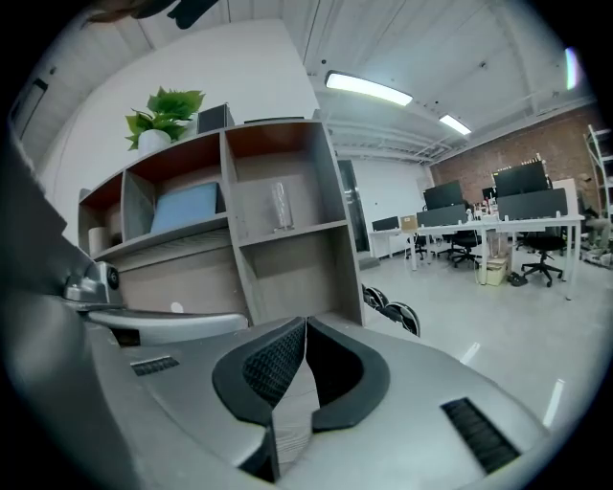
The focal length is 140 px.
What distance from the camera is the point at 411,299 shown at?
1453 millimetres

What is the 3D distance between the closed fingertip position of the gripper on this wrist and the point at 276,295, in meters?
0.338

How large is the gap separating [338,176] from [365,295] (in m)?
1.104

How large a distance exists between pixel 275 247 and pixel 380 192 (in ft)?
12.435

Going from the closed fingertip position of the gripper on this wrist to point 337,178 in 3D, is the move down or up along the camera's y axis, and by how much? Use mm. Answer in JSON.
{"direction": "up", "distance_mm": 208}

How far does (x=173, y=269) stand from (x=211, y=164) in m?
0.349

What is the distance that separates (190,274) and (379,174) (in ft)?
13.855

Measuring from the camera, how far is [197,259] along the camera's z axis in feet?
1.229

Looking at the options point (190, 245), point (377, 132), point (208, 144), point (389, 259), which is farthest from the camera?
point (389, 259)

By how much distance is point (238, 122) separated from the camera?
383 millimetres

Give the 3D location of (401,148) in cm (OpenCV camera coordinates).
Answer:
(247.8, -250.8, 296.1)

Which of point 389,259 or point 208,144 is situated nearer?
point 208,144

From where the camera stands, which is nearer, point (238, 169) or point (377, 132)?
point (238, 169)

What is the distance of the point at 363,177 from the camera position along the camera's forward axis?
130.19 inches

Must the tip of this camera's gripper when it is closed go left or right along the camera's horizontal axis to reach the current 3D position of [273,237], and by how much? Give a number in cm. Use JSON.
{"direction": "left", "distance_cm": 6.1}

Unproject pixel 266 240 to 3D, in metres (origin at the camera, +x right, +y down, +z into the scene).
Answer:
(-0.081, -0.008, 0.288)

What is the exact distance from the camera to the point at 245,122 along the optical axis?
272 millimetres

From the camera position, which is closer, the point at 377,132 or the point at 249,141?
the point at 249,141

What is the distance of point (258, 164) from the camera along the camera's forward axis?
1.301ft

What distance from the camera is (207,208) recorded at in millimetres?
334

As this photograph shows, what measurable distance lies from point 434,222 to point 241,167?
7.912 feet

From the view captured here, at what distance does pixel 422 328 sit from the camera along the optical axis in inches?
37.54

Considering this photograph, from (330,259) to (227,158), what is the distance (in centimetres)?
39.2

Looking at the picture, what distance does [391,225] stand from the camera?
256.1cm

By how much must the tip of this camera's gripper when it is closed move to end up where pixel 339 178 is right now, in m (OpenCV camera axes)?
(0.084, -0.209, 0.211)

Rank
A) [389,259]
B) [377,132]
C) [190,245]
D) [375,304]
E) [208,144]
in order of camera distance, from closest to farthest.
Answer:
[208,144] → [190,245] → [375,304] → [377,132] → [389,259]

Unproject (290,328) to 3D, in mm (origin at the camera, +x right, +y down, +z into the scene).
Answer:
(-11, 58, 91)
